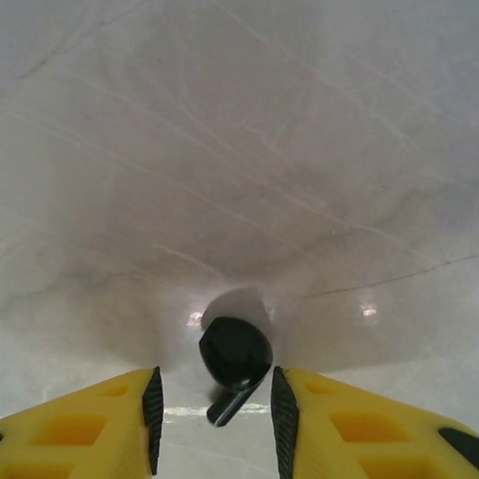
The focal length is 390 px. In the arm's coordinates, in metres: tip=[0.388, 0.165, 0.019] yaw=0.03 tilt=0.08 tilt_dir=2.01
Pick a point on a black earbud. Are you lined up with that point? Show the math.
Black earbud: at (235, 353)
Spot straight below the gripper: (216, 388)
Offset right in the image ≈ 0.004 m
Offset up in the image ≈ 0.011 m
Image right, in the arm's axes = (cos(yaw), sin(yaw)) = (cos(0.03), sin(0.03)) = (1.000, 0.030)
Image up, in the arm's axes = (-sin(yaw), cos(yaw)) = (-0.030, 1.000)
Move = offset right · image right + offset up · image up = 0.004 · (1.000, 0.030) + 0.011 · (-0.030, 1.000) = (0.004, 0.011) m
Target = tip + move = (0.388, 0.165) + (0.004, 0.011) = (0.392, 0.176) m
Length of the move = √(0.004² + 0.011²) = 0.012 m
Lined up (within 0.02 m)? 0.012 < 0.02, so yes
